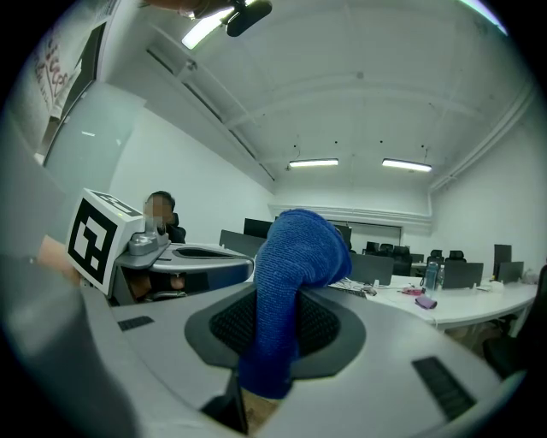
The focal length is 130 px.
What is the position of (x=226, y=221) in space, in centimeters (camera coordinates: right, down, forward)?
(-115.9, 5.5, 290.0)

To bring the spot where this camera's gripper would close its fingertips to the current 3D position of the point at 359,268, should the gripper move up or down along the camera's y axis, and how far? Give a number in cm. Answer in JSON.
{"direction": "down", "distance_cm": 34.6}

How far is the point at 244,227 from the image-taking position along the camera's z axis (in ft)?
5.52

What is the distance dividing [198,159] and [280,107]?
185.8 centimetres

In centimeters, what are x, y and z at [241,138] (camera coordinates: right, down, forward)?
(-90.1, -214.8, 301.1)

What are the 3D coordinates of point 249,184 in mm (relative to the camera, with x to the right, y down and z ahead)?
(-731, -1007, 3563)

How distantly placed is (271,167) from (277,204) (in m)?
1.30

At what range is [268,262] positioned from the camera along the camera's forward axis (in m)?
0.09

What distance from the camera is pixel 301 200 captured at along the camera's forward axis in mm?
4110

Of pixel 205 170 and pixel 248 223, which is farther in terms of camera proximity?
pixel 205 170

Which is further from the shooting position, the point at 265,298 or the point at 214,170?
the point at 214,170

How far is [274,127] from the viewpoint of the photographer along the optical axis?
258.8cm

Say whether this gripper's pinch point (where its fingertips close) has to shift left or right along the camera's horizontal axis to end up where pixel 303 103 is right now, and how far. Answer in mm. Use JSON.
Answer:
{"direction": "right", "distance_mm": 495}

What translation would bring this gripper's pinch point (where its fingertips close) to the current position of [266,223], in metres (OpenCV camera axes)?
(-0.109, -0.003, 1.480)

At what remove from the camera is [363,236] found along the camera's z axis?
11.259 feet

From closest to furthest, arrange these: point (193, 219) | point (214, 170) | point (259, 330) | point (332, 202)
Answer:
point (259, 330) < point (193, 219) < point (214, 170) < point (332, 202)

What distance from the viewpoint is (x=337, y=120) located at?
2.04m

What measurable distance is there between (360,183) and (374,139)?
1.32 meters

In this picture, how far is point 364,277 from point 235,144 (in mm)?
3636

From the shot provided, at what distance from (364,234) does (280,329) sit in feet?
14.08

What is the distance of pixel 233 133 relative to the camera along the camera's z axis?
2.81 metres

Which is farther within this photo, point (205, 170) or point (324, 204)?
point (324, 204)

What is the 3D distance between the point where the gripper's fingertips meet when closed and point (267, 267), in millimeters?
23

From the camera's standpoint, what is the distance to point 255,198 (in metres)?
3.83

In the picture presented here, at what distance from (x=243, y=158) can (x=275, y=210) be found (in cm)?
201.8

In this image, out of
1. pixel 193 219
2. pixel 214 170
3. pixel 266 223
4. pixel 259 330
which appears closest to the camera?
pixel 259 330

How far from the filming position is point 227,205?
2.92 metres
